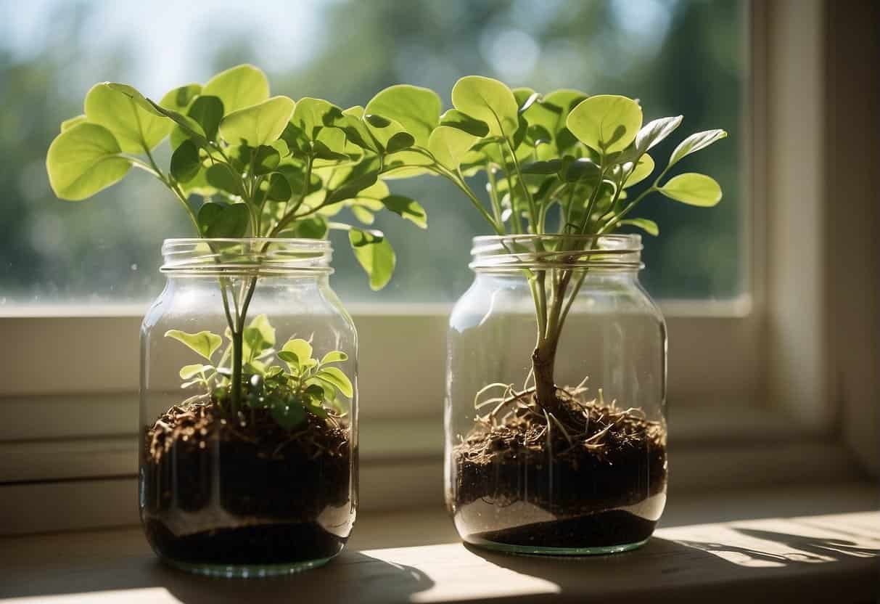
how long the leaf cluster at column 242, row 160 is?
Answer: around 0.195 metres
How far does the camera sit from the leaf cluster at column 242, row 160?
Answer: around 0.677 metres
Figure out the length of the glass jar at column 255, row 429.
Answer: around 0.168 metres
Width across the glass jar at column 255, row 429, please.
Answer: around 0.108 metres
